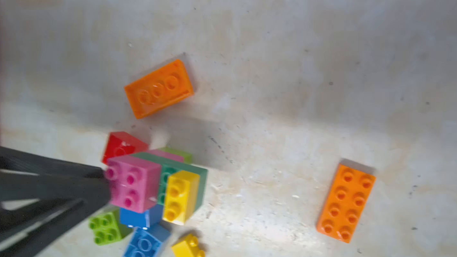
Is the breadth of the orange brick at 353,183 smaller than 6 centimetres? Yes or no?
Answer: Yes
